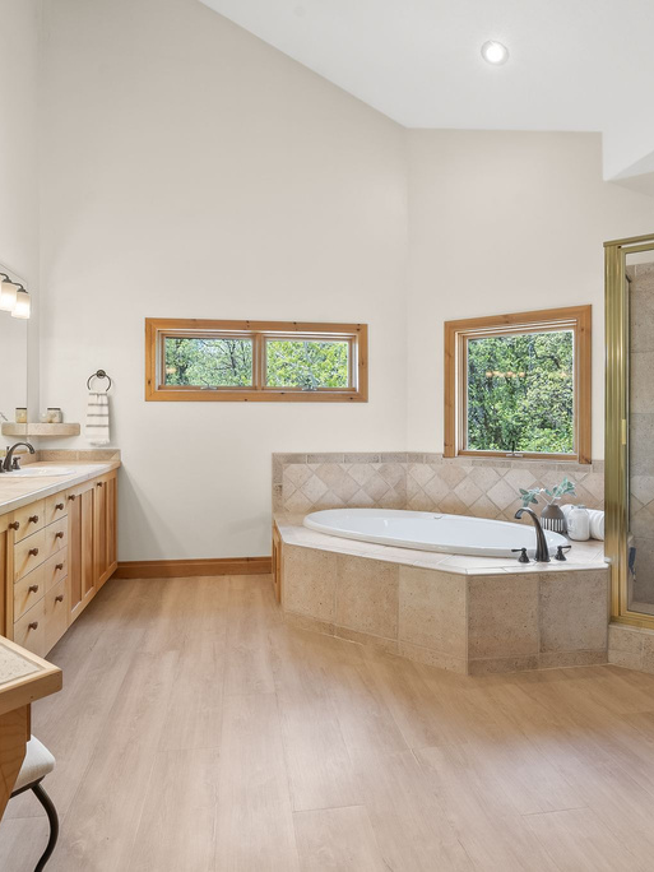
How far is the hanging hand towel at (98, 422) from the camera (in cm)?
401.6
